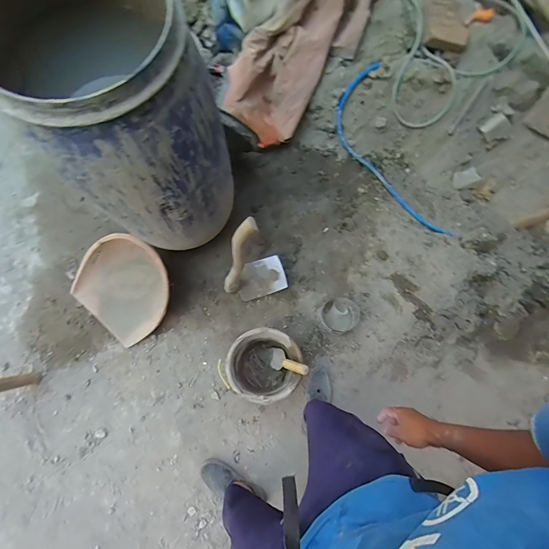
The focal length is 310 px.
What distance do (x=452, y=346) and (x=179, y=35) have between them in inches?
57.53

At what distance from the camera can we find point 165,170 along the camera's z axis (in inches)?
31.02

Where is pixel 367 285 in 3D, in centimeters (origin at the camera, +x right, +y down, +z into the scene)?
(44.1, 5.0, 148.9)

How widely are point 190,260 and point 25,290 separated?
77.7 cm

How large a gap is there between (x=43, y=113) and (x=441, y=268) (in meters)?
1.47

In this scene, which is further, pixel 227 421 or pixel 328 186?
pixel 328 186

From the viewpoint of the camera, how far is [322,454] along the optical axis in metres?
0.66

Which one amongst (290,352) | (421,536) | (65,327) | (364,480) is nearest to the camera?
(421,536)

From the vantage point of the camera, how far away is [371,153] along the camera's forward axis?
1697 mm

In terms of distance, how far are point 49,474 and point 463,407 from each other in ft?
5.65

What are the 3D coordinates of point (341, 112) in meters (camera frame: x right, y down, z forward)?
(0.351, -0.846, 1.645)

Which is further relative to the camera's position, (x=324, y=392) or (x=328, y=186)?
(x=328, y=186)

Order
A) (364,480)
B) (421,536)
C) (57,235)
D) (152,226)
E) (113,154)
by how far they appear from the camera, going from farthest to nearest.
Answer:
(57,235) > (152,226) > (113,154) > (364,480) > (421,536)

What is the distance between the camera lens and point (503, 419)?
1.33 metres

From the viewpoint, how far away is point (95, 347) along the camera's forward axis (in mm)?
1410

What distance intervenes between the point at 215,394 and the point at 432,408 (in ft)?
3.03

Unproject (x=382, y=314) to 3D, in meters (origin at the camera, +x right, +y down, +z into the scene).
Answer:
(0.485, 0.182, 1.418)

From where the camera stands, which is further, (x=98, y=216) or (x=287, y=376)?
(x=98, y=216)

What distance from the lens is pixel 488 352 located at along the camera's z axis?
1.39m

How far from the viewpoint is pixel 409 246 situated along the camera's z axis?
154.0 cm

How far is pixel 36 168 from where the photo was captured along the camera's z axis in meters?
1.54

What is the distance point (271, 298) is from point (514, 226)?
1191mm

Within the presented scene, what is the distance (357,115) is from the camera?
63.20 inches
